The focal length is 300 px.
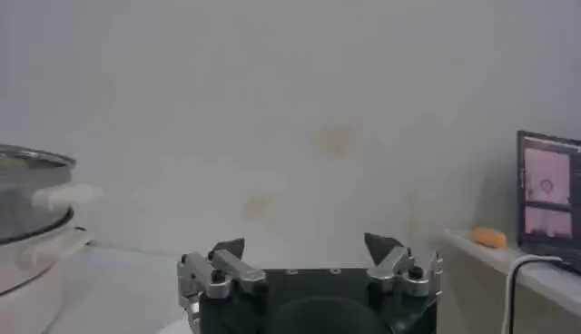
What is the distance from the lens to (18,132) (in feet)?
2.012

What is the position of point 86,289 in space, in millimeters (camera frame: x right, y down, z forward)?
(-330, 186, 472)

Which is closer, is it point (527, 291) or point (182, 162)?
point (527, 291)

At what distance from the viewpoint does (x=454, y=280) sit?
69.4 centimetres

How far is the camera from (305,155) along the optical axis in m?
0.633

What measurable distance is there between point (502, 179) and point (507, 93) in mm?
190

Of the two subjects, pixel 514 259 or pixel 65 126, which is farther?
pixel 65 126

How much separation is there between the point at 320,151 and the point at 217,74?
0.856ft

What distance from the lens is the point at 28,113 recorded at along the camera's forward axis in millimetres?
612

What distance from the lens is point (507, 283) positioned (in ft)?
1.410

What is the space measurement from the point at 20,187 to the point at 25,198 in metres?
0.013

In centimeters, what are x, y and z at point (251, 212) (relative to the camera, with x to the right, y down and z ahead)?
(-9.1, 8.4, 63.6)

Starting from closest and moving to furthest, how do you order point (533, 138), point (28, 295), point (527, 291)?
point (28, 295) → point (527, 291) → point (533, 138)

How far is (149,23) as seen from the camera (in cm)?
59.6

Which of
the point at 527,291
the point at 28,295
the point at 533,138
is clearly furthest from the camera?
the point at 533,138

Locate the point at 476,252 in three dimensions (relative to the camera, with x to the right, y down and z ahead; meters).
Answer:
(0.331, 0.145, 0.543)

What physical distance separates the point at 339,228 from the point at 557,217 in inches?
16.94

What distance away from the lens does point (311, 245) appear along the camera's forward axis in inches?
25.90

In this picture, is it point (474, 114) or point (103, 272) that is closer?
point (103, 272)

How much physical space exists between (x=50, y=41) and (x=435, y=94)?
80.8 cm

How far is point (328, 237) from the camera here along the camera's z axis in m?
0.659

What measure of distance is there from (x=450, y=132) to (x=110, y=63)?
2.393ft

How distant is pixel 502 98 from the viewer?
0.660 metres
